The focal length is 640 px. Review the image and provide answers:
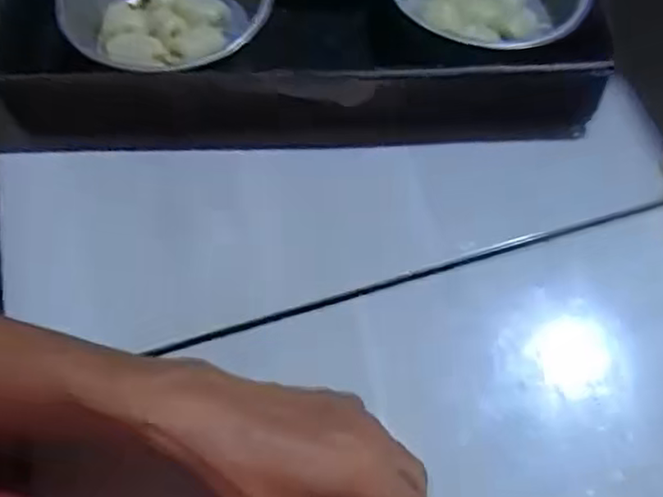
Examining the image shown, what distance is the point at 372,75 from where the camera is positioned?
45.4cm

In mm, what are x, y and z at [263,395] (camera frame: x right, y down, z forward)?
(-32, 74, 331)

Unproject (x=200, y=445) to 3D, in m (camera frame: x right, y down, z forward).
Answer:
(-0.058, 0.091, 0.310)

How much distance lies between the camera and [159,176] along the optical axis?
631mm

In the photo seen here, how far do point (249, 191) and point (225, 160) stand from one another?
0.130 feet

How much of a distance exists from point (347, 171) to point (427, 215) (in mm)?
91

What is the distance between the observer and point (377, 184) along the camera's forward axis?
0.606 m

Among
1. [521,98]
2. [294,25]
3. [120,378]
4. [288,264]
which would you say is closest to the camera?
[120,378]

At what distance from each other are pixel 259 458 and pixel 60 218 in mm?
428

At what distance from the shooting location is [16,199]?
2.103 feet

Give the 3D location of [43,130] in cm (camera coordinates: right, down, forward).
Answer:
(-20.7, -8.7, 52.0)

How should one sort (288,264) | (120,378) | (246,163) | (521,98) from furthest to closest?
(288,264)
(246,163)
(521,98)
(120,378)

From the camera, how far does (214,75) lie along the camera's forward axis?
0.468m

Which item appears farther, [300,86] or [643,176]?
[643,176]

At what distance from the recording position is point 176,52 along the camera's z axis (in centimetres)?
53.1

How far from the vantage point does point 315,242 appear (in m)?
0.667

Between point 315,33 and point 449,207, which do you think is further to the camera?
point 449,207

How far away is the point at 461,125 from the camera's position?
490mm

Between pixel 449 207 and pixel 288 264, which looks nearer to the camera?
pixel 449 207

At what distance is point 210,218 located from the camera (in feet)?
2.168

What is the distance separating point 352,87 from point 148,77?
142 millimetres

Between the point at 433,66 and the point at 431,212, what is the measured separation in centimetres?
19.6

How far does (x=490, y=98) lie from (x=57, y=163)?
39.3 centimetres
